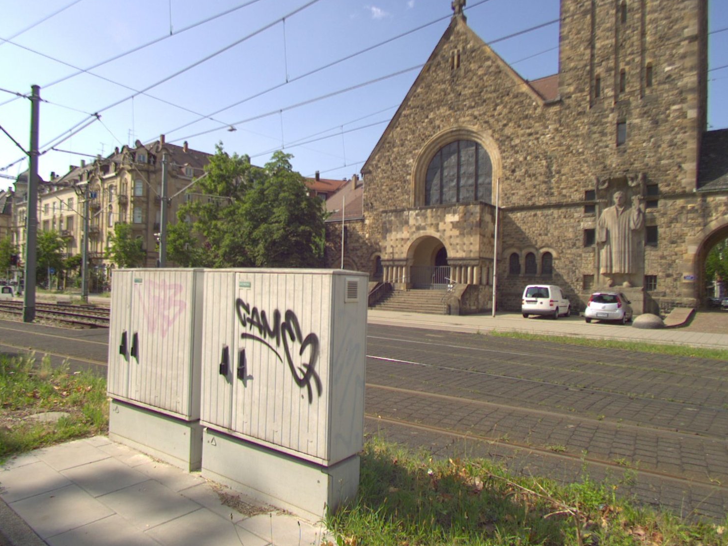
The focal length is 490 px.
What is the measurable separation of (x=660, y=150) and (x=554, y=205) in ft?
19.6

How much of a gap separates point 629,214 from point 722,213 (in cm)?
405

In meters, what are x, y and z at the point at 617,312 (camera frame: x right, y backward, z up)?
(12.09, -25.09, -1.86)

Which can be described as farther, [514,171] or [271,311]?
[514,171]

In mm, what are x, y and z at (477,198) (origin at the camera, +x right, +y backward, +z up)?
(7998, -36129, 5177)

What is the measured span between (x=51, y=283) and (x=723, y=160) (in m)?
67.5

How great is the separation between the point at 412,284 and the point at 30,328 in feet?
83.3

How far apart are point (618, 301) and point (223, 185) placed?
30215 millimetres

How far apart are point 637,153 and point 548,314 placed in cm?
1074

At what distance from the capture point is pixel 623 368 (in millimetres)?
9356

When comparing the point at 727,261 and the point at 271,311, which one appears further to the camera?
the point at 727,261

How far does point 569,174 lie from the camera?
31.9 metres

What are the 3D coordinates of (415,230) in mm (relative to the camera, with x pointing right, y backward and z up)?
(3406, -34039, 2827)

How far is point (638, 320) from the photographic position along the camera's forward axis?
24.1 m

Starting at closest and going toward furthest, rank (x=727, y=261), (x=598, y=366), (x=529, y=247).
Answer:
(x=598, y=366) → (x=529, y=247) → (x=727, y=261)

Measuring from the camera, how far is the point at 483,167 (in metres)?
36.0

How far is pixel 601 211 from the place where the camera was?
30.8 m

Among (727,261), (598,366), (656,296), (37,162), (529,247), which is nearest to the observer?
(598,366)

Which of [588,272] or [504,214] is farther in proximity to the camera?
[504,214]

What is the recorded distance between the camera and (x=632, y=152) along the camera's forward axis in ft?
98.3

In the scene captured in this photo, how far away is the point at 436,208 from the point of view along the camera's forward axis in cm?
3307

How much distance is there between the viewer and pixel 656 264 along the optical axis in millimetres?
29156

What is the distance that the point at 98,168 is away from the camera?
2751 inches
